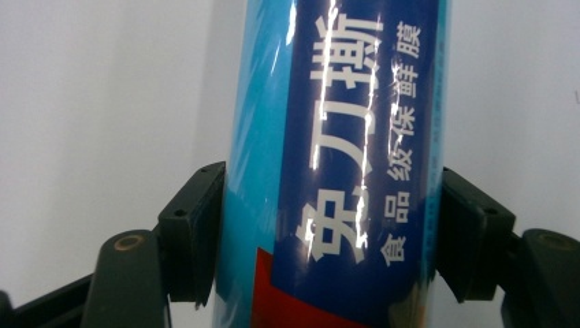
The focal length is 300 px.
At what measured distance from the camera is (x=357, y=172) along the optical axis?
0.06 meters

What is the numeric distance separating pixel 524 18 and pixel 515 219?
8.7 cm

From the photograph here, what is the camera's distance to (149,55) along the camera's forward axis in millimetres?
127

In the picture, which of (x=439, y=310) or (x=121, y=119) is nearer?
(x=439, y=310)

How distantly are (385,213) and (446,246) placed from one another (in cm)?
3.0

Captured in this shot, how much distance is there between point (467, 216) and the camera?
71 mm

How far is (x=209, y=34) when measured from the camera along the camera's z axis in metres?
0.12

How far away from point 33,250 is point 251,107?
131mm

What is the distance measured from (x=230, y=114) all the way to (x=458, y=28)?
0.310 feet

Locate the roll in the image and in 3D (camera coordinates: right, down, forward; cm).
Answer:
(335, 164), at (0.9, 0.0, 6.2)

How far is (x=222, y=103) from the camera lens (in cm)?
12.2

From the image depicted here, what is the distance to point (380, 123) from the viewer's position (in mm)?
62

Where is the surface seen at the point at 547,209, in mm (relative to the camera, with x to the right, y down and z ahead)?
(93, 17, 107)

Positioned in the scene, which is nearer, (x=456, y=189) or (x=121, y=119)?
(x=456, y=189)

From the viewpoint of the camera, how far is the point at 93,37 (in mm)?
130

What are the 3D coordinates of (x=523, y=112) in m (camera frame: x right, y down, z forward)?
(0.086, -0.019, 0.108)

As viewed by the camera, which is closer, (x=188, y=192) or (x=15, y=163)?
(x=188, y=192)

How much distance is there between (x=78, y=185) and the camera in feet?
0.42
